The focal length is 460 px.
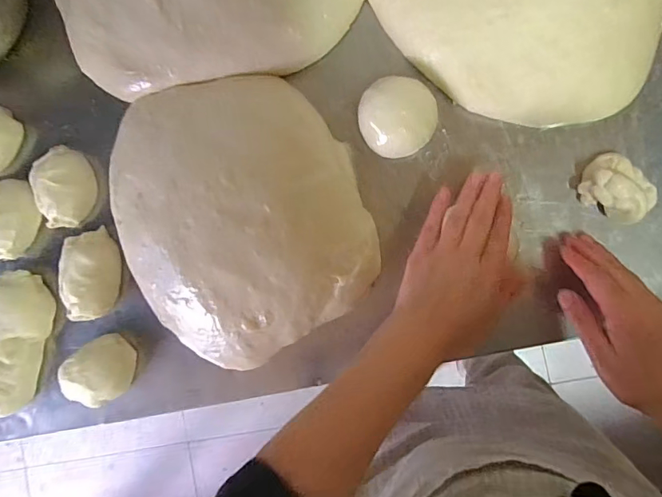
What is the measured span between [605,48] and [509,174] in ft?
0.47

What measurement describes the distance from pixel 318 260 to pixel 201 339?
146mm

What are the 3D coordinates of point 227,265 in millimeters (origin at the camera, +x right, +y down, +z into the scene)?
(-94, 13, 435)

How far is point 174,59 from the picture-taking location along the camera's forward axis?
1.486 feet

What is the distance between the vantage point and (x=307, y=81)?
46.7cm

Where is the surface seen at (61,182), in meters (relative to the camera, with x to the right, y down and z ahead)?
(-0.283, -0.072, 0.498)

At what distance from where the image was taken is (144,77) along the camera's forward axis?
1.530 feet

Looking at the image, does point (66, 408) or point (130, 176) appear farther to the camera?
point (66, 408)

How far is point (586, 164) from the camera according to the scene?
0.44 meters

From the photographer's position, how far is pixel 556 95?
40.5 cm

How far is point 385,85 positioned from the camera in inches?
16.78

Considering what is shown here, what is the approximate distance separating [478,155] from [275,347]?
10.98 inches

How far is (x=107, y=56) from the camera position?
472mm

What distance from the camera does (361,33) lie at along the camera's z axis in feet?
1.50

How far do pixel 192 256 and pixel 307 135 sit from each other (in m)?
0.16

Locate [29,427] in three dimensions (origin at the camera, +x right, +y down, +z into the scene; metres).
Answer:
(-0.329, 0.191, 0.552)

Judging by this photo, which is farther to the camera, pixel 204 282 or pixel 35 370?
pixel 35 370

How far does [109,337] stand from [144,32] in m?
0.31

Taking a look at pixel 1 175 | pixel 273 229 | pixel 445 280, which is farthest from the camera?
pixel 1 175

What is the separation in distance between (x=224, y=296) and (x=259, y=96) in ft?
0.65

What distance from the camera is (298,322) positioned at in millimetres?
458

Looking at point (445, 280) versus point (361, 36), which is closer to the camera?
point (445, 280)

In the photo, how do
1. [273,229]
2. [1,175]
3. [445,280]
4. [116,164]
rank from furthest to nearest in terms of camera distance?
[1,175] > [116,164] > [273,229] > [445,280]
